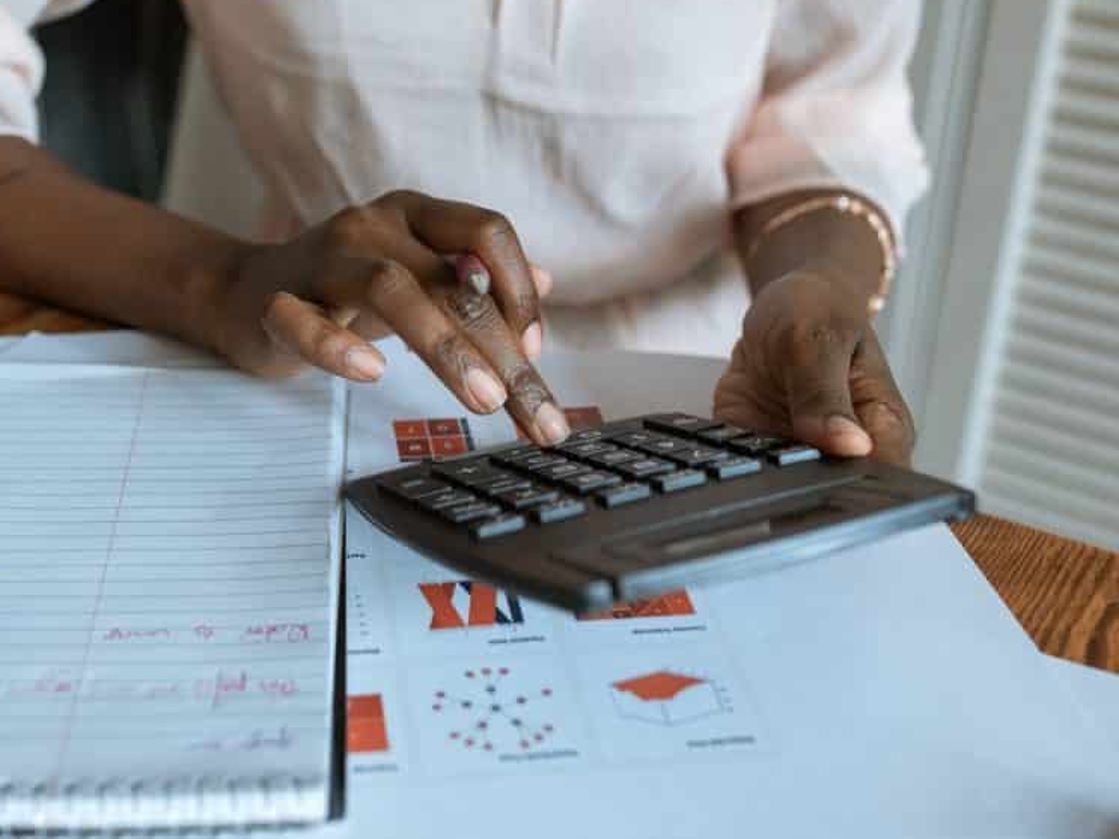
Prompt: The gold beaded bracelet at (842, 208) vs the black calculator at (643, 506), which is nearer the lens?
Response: The black calculator.

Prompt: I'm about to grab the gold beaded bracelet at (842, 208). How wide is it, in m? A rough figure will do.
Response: 0.05 meters, roughly.

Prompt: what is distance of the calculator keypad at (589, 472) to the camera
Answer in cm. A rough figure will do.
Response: Its depth is about 65 centimeters.

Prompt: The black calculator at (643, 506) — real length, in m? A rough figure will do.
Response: Roughly 0.17 meters at its longest.

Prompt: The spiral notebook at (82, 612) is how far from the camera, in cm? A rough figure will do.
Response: Somewhere near 63 centimeters.

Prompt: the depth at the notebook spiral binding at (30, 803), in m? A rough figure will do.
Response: The notebook spiral binding at (30, 803) sits about 0.56 meters away.

